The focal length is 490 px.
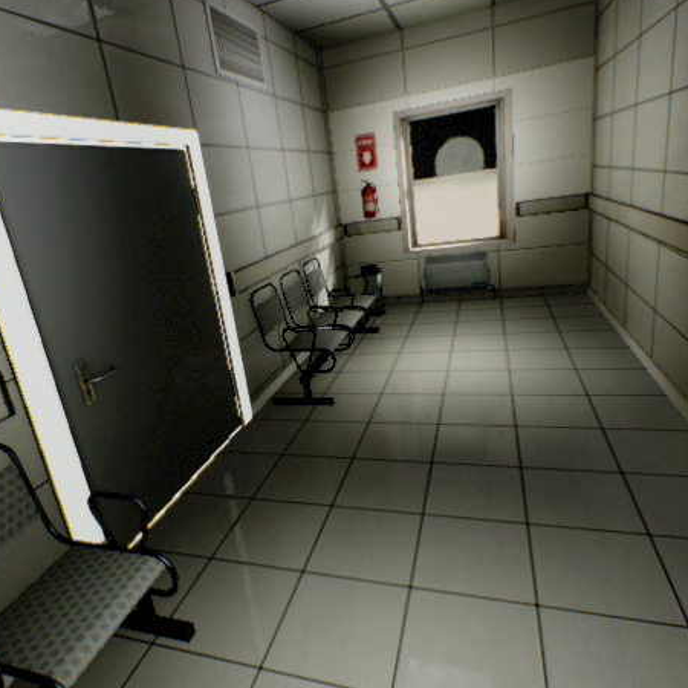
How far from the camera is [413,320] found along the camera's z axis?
6094 millimetres

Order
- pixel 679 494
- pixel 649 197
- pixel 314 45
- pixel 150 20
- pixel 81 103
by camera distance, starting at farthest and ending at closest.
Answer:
pixel 314 45
pixel 649 197
pixel 150 20
pixel 679 494
pixel 81 103

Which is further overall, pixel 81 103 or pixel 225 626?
pixel 81 103

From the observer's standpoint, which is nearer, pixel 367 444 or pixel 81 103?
pixel 81 103

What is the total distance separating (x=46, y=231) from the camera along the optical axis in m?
2.09

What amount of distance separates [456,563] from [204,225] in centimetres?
259

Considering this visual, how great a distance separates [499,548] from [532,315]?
3830 millimetres

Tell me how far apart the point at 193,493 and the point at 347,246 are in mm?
4584

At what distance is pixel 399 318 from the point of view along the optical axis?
6233mm

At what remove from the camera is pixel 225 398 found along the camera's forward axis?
11.7 ft

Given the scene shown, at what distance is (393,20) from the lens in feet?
17.8

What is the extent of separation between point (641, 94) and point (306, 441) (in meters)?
3.68

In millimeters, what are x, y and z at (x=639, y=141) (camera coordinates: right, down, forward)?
(2291, -1587, 4074)

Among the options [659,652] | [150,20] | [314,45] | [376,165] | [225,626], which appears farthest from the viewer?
[376,165]

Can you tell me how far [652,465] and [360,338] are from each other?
3267mm

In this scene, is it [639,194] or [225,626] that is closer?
[225,626]

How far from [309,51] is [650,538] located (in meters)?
5.76

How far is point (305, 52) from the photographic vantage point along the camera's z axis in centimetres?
557

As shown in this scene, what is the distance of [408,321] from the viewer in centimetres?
606

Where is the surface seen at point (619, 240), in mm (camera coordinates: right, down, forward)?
(2505, -948, 4757)

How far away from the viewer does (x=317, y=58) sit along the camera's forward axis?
19.6 feet

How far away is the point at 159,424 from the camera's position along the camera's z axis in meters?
2.82

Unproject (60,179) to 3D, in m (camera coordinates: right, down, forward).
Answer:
(-1.33, -0.77, 2.17)
